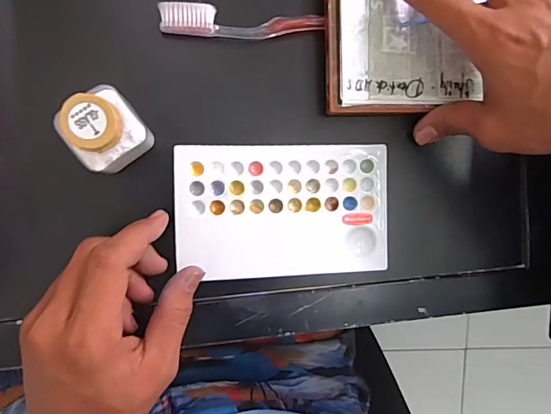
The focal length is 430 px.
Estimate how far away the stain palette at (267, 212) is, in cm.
31.1
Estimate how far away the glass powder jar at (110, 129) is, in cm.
25.9
